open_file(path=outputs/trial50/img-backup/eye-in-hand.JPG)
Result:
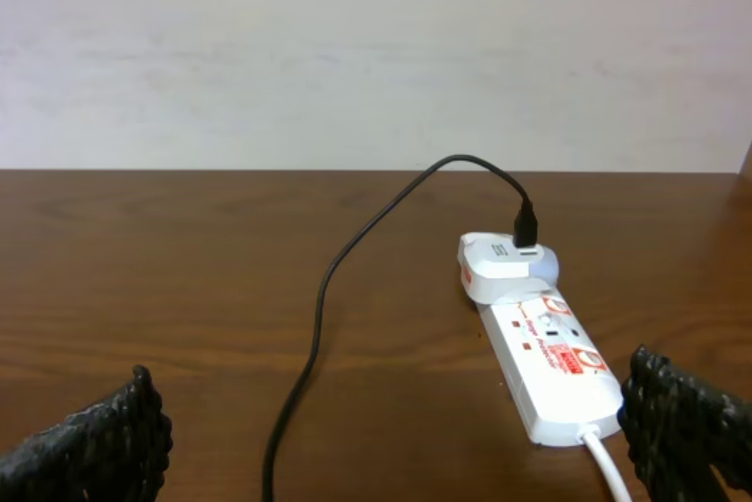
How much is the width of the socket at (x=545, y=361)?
From the image, the width of the socket at (x=545, y=361) is estimated at 6.4 cm.
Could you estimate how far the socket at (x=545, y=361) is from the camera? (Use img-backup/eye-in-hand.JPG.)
The range from the camera to the socket at (x=545, y=361) is 29.5 cm.
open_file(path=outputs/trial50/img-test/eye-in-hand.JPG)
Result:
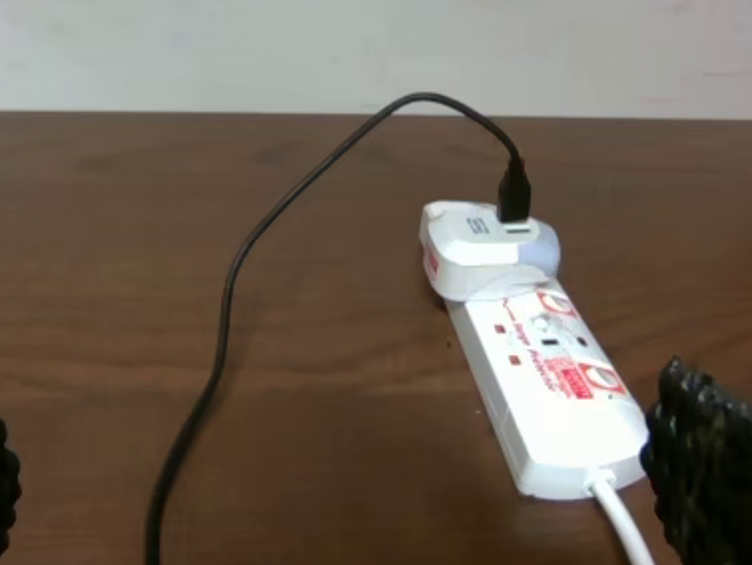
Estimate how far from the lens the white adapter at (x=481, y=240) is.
The distance from the camera to the white adapter at (x=481, y=240) is 33.9 cm.
